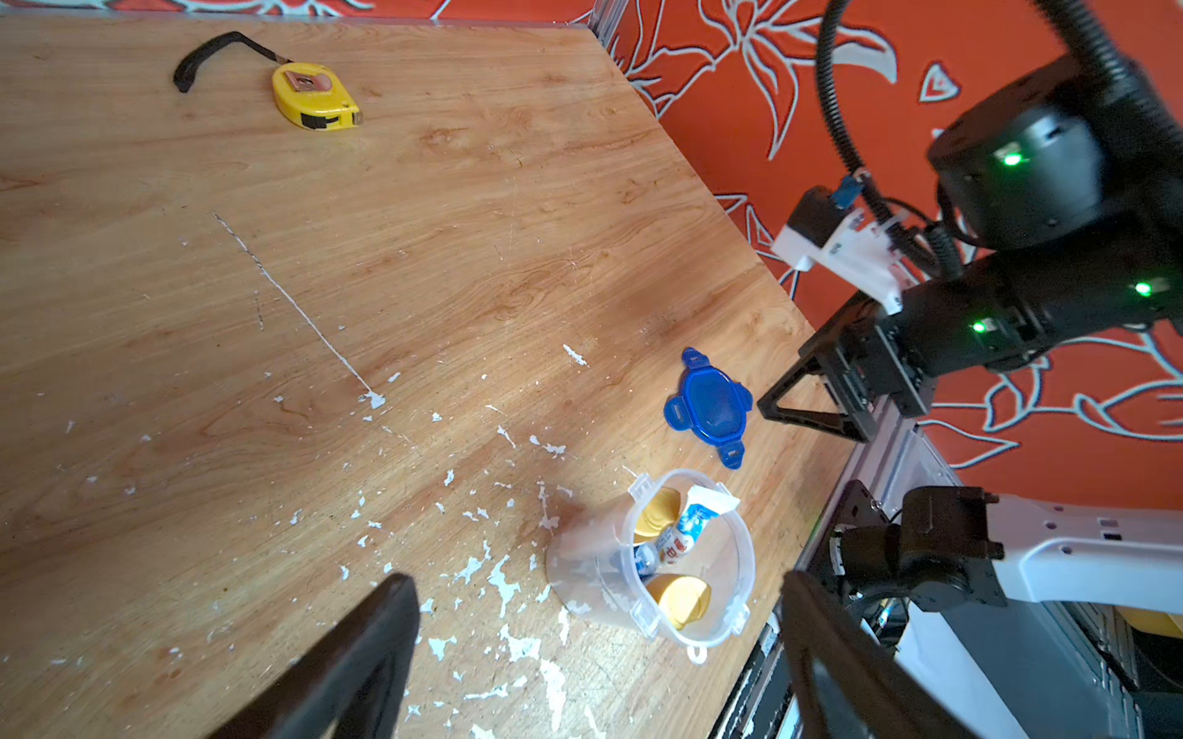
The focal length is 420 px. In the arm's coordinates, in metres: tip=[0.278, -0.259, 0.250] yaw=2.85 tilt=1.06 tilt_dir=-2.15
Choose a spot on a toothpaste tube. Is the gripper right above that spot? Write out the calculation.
Toothpaste tube: pixel (708, 504)
Spot straight below the gripper: (442, 605)
Offset right in the image: about 0.113 m
Offset up in the image: about 0.045 m
Image right, in the arm's axes = (cos(yaw), sin(yaw)) = (cos(2.85), sin(2.85)) = (-0.958, 0.287)
Image up, in the arm's axes = (-sin(yaw), cos(yaw)) = (-0.287, -0.958)
Move = offset right * image right + offset up * image up = 0.113 * (-0.958, 0.287) + 0.045 * (-0.287, -0.958) = (-0.121, -0.011) m
New position = tip + move = (0.278, -0.259) + (-0.121, -0.011) = (0.157, -0.270) m
Distance to move = sqrt((-0.121)^2 + (-0.011)^2) = 0.121 m
Lined up (within 0.02 m)? 0.121 >= 0.02, so no
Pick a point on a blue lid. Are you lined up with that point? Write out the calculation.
Blue lid: pixel (708, 406)
Spot straight below the gripper: (442, 605)
Offset right in the image: about 0.243 m
Offset up in the image: about 0.177 m
Image right, in the arm's axes = (cos(yaw), sin(yaw)) = (cos(2.85), sin(2.85)) = (-0.958, 0.287)
Image up, in the arm's axes = (-sin(yaw), cos(yaw)) = (-0.287, -0.958)
Move = offset right * image right + offset up * image up = 0.243 * (-0.958, 0.287) + 0.177 * (-0.287, -0.958) = (-0.284, -0.100) m
New position = tip + move = (0.278, -0.259) + (-0.284, -0.100) = (-0.006, -0.359) m
Distance to move = sqrt((-0.284)^2 + (-0.100)^2) = 0.301 m
Lined up (within 0.02 m)? 0.301 >= 0.02, so no
